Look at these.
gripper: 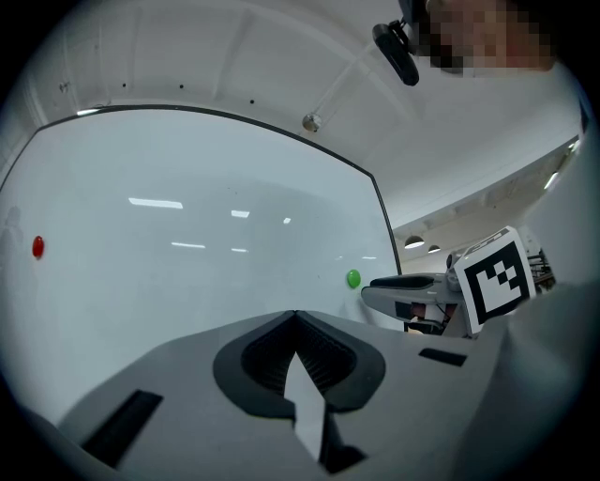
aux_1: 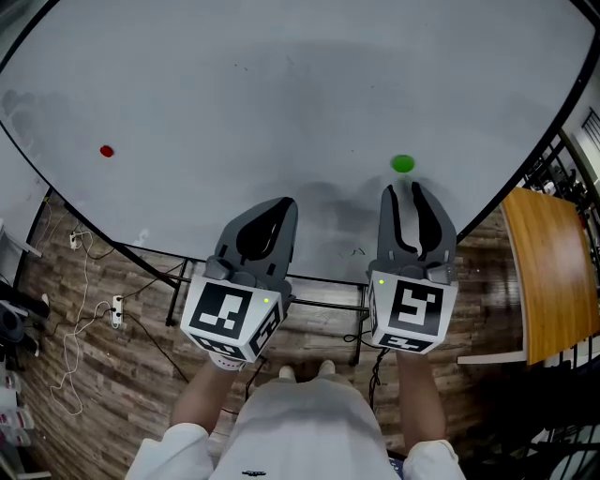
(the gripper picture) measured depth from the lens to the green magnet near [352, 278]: 22 cm
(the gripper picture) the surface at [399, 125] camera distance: 177 cm
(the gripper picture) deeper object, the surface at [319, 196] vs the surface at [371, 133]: The surface at [371, 133]
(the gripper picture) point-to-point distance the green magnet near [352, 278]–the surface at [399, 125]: 309 cm
